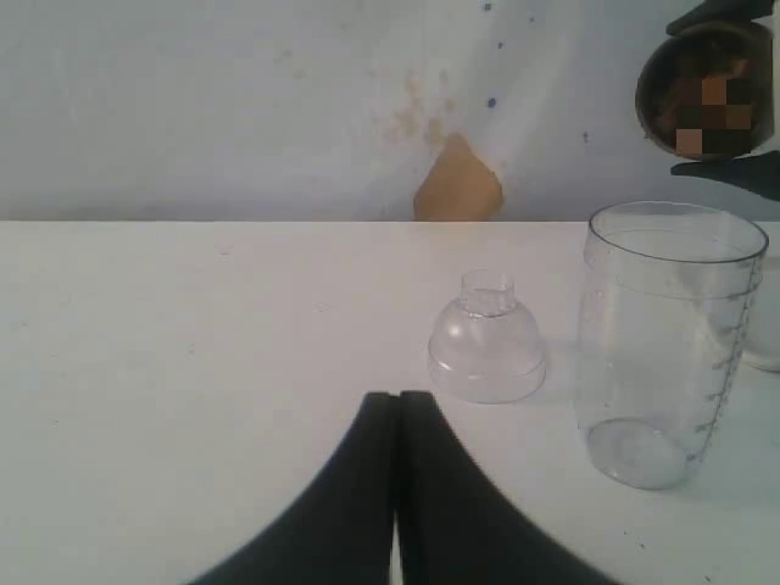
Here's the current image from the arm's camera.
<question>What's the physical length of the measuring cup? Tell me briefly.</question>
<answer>around 0.136m</answer>
